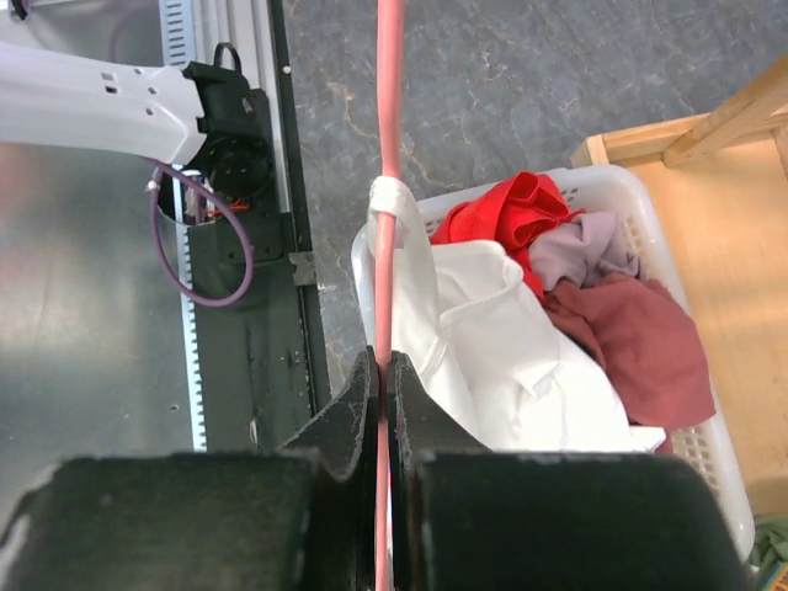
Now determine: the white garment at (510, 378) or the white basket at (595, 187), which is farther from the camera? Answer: white basket
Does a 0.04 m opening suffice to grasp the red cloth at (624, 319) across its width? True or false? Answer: false
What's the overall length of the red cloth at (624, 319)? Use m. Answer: 0.13
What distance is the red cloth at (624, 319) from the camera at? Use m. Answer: 0.38
